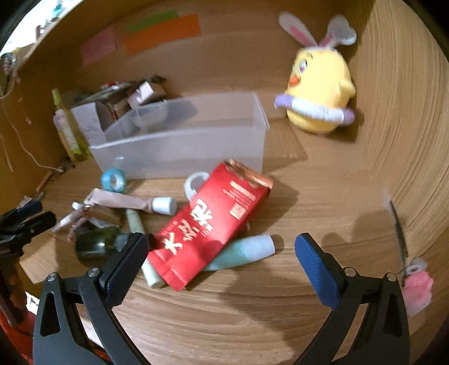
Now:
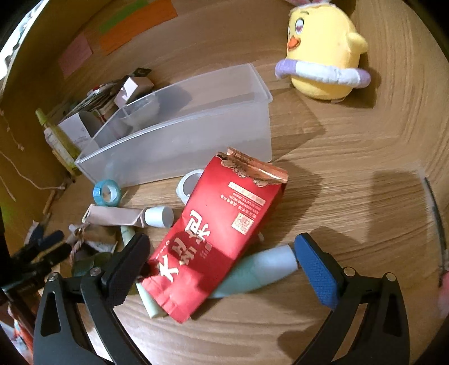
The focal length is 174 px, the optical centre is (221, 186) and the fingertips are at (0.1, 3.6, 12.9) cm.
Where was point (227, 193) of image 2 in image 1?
[228, 188]
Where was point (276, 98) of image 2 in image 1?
[272, 126]
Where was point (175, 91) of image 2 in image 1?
[184, 103]
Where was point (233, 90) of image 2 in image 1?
[236, 113]
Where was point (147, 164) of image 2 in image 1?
[154, 163]
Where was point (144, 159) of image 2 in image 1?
[151, 158]
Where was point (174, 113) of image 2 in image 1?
[180, 123]
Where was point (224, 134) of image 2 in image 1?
[225, 150]
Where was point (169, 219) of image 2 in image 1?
[173, 208]
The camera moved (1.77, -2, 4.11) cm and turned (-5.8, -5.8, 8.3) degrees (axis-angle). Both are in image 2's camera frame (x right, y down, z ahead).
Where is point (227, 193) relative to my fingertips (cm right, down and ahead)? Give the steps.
Same point in image 1: (228, 188)
Lens distortion: small
Corrected for the turn = (228, 188) rotated by (5.8, 5.8, -8.3) degrees = (245, 168)
Shift in y = 168 − 193 = -25 px
Pixels from centre = 168 − 186 = -18 px
Depth = (focal length × move down − pixels from centre × move ahead) ÷ shift = (174 × (-2) − (-18) × 4.11) ÷ (-25) = (-348 − (-73.98)) ÷ (-25) = -274.02 ÷ (-25) = 11.0 cm
Right of the camera = (x − centre x) × depth ÷ focal length = (227 − 221) × 11.0 ÷ 174 = 0.4 cm
Down from the camera = (y − centre y) × depth ÷ focal length = (193 − 186) × 11.0 ÷ 174 = 0.4 cm
Offset = (right, down, depth) − fingertips = (0.4, 0.4, 11.0) − (0.1, 3.6, 12.9) = (0.3, -3.2, -1.9) cm
Between the fingers? no
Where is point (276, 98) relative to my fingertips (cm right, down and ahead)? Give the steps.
Same point in image 1: (272, 126)
Lens distortion: too large to triangulate
Depth ≈ 27.2 cm
Right of the camera ≈ 9.9 cm
Down from the camera ≈ -15.9 cm
Offset = (right, down, depth) − fingertips = (9.9, -15.9, 27.2) − (0.1, 3.6, 12.9) = (9.8, -19.5, 14.3) cm
Between the fingers? no
